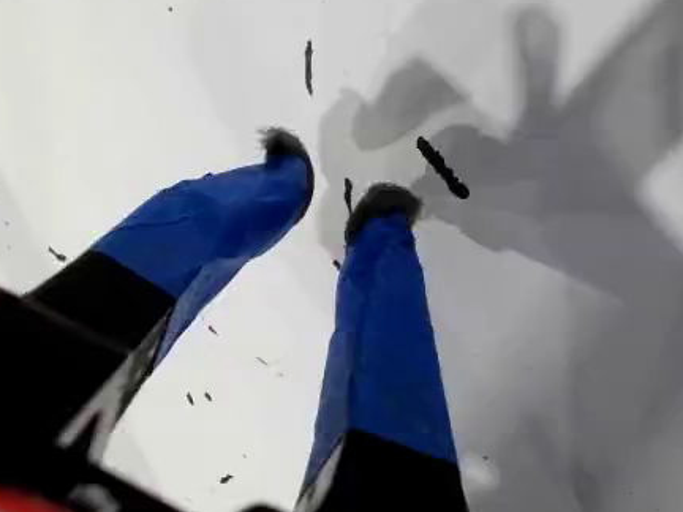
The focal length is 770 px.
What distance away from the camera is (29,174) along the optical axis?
293 millimetres

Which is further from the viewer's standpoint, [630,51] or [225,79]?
[225,79]

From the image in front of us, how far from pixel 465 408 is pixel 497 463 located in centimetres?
1.5

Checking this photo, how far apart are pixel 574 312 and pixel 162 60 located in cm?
13.1

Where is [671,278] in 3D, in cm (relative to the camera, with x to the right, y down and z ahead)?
(5.9, 0.4, 14.0)

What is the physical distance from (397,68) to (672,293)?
7.0 cm

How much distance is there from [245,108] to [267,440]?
0.311 ft

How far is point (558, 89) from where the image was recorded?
0.142 metres

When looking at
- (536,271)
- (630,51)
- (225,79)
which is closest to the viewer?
(630,51)

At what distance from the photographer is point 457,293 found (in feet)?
0.564

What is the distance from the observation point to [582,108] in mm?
140

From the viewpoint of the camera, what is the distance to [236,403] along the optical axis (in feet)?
0.756

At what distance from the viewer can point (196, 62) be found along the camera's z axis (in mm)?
206

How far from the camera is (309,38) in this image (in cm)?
17.6

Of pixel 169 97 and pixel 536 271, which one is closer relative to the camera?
pixel 536 271

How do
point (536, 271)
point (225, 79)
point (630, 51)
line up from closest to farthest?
point (630, 51) → point (536, 271) → point (225, 79)

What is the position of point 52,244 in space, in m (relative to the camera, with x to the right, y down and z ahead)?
(-0.108, -0.004, 0.294)

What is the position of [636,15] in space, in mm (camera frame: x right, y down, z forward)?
(49, -40, 130)

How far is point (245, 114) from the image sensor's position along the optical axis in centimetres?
19.7

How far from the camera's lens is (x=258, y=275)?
20.9cm

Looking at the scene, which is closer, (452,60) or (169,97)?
(452,60)

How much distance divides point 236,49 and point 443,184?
0.217 ft

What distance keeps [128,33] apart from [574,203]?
0.459 ft
